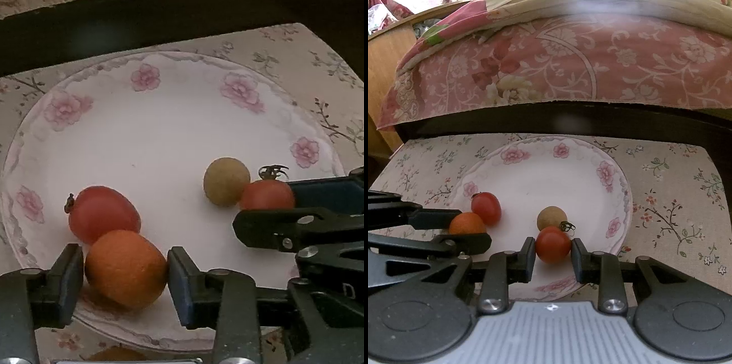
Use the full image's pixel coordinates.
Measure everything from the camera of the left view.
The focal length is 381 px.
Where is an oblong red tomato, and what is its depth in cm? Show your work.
Position in the image: (103, 213)
Edge pixels: (69, 221), (132, 205)
Apparent size = sqrt((132 - 69)^2 + (221 - 205)^2) = 65 px
Actual size ≈ 3.1 cm
Depth = focal length * actual size / apparent size = 381 * 3.1 / 65 = 18.2 cm
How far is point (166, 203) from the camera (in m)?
0.210
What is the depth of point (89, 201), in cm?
17.8
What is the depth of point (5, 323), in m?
0.076
